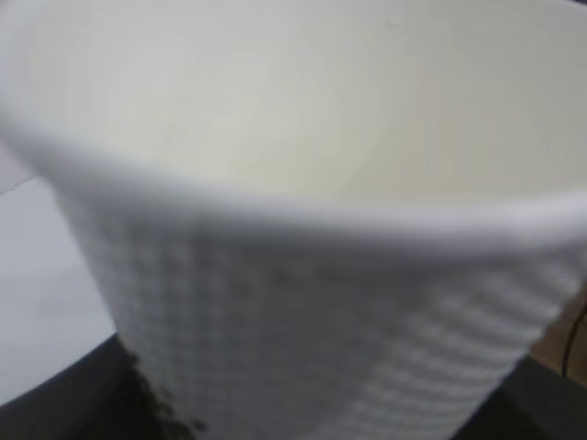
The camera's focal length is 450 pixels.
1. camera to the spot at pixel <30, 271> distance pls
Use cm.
42.8 centimetres
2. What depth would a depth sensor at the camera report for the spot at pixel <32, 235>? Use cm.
47.6 centimetres
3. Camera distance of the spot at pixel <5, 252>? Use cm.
45.0 centimetres
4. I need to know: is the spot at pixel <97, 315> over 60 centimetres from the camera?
Nope
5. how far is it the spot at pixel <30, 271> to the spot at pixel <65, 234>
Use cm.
6.2 centimetres
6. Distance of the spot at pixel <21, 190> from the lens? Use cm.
55.0 centimetres
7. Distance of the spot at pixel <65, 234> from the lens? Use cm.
48.1 centimetres
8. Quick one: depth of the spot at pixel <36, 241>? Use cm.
46.7 centimetres
